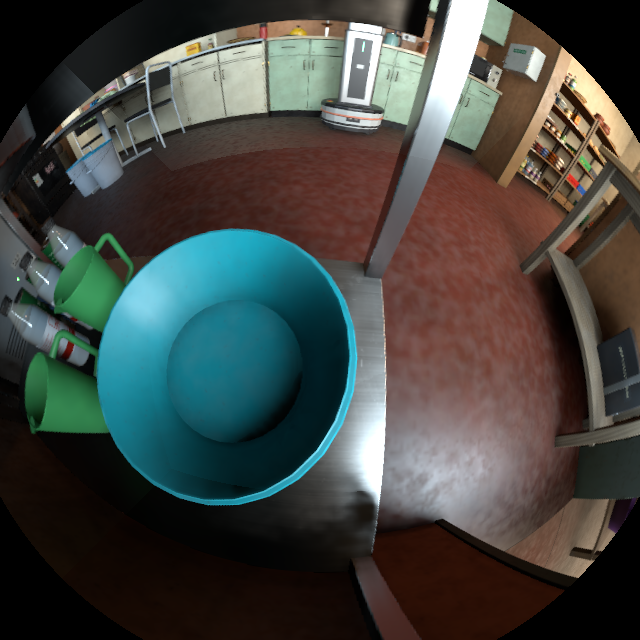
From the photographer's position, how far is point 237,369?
317 millimetres

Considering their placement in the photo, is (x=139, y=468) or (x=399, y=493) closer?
(x=139, y=468)

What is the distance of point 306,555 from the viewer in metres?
0.20

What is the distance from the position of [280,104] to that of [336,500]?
2465 mm

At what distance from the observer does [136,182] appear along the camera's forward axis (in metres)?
0.94

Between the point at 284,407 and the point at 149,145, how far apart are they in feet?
9.64

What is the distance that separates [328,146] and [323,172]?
1.315 ft

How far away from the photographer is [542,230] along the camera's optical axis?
102.7cm

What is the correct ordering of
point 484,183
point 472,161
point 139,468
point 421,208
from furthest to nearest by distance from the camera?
point 472,161 > point 484,183 > point 421,208 > point 139,468

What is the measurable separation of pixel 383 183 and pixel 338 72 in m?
1.38

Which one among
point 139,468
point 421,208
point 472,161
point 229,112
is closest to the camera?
point 139,468

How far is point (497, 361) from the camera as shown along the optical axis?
557 millimetres

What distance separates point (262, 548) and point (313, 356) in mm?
328

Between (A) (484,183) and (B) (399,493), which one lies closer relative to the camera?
(B) (399,493)

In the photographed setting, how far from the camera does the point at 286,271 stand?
0.30m

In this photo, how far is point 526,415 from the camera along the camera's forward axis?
47.5 centimetres

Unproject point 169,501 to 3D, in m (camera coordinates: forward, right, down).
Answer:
(0.213, -0.249, 0.300)

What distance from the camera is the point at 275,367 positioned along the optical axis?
32.3 cm

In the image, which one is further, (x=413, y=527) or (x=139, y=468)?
(x=413, y=527)

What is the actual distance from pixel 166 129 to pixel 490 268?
300.7 centimetres

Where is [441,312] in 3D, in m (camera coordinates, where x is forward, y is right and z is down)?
(0.617, 0.380, -0.023)

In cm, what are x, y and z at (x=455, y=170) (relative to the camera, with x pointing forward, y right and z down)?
(114.7, 100.4, -110.8)

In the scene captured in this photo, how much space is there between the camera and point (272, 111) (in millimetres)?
1372
